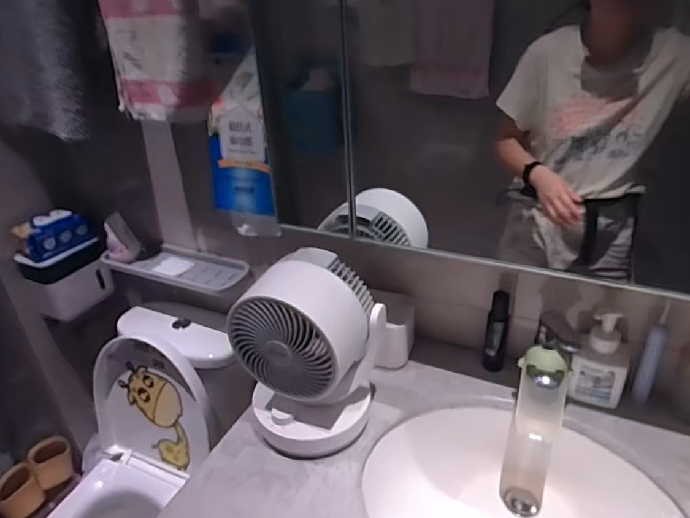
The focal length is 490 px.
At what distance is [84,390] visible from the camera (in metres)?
1.489

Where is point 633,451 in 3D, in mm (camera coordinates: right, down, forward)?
(462, 307, 784)

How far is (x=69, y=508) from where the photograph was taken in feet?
4.154

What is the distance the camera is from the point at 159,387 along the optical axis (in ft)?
4.104

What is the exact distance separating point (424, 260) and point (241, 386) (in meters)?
0.554

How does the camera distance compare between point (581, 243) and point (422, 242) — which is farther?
point (581, 243)

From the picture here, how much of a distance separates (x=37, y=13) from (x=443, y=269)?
944mm

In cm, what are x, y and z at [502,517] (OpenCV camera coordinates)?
(27.7, 45.4, 86.2)

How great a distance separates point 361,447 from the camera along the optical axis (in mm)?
814

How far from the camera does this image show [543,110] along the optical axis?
50.31 inches

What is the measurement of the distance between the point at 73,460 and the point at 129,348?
1.898ft

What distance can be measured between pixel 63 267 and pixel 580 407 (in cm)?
128.9

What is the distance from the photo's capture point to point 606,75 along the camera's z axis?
122.7cm

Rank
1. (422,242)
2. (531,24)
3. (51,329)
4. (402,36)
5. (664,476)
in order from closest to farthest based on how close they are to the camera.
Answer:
(664,476) → (422,242) → (51,329) → (531,24) → (402,36)

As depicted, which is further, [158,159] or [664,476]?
[158,159]

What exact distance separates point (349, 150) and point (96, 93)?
2.026 ft

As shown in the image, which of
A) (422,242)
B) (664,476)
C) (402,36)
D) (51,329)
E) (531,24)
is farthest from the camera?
(402,36)

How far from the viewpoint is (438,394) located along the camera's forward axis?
2.998ft

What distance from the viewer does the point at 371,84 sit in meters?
2.288

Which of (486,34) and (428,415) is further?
(486,34)

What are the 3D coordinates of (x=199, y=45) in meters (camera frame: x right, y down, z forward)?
(-0.257, -0.376, 0.864)

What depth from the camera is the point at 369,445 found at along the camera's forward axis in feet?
2.708

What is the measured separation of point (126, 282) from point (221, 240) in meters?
0.350
